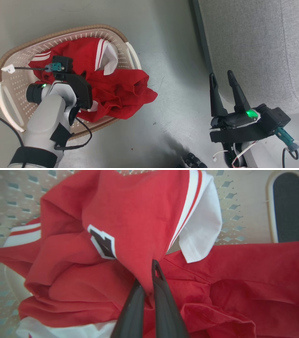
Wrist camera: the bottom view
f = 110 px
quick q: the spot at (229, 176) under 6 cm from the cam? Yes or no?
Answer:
no
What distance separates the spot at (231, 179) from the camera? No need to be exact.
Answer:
about 0.11 m
